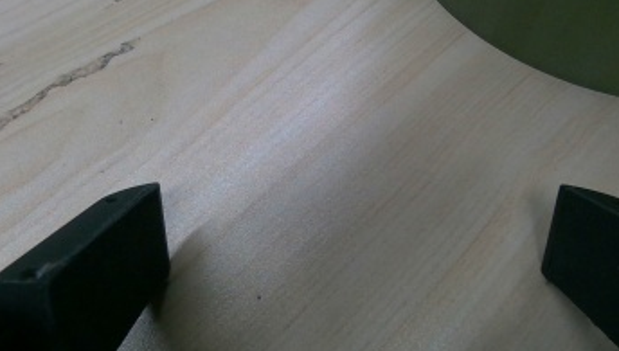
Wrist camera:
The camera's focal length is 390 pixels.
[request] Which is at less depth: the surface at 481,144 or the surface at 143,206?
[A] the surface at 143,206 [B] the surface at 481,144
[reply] [A] the surface at 143,206
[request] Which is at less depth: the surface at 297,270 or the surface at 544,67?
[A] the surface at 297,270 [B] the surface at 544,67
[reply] [A] the surface at 297,270
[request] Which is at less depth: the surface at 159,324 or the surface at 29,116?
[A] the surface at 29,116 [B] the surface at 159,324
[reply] [B] the surface at 159,324
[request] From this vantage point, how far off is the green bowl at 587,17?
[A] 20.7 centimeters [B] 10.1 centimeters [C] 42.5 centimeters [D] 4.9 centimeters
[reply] [B] 10.1 centimeters
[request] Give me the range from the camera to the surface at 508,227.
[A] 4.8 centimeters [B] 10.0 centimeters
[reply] [B] 10.0 centimeters
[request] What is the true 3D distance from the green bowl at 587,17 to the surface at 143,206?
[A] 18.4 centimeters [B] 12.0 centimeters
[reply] [B] 12.0 centimeters
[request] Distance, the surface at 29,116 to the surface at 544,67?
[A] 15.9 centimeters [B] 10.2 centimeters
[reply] [A] 15.9 centimeters
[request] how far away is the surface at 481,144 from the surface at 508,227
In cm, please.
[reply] 2.5 centimeters.
